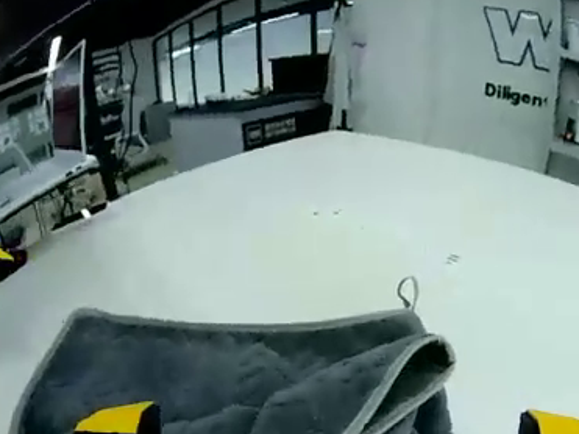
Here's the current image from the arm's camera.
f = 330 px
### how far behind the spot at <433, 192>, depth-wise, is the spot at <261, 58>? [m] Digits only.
3.78

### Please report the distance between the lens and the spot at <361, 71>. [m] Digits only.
2.57

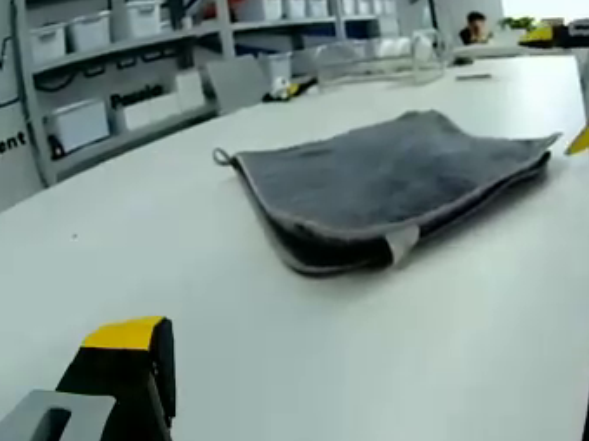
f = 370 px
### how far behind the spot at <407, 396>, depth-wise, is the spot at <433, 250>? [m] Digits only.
0.11

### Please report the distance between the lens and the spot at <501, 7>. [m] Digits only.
4.28

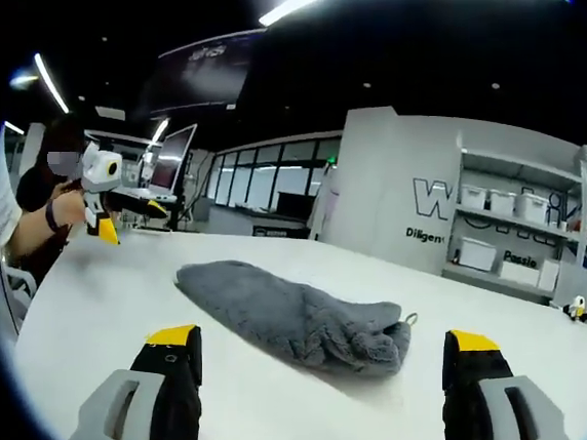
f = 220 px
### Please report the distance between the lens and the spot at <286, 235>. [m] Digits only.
2.75

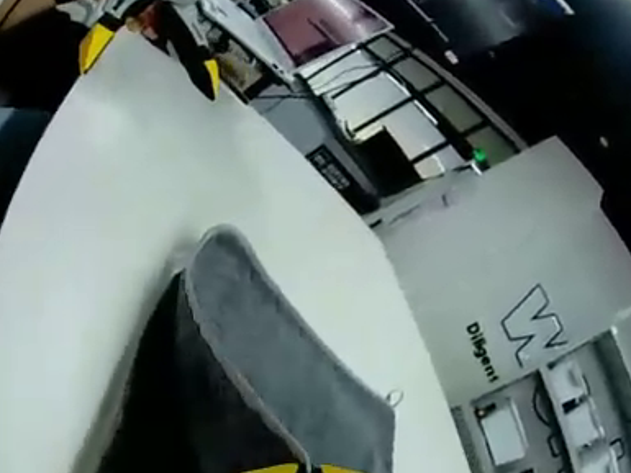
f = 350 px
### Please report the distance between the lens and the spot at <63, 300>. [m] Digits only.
0.17

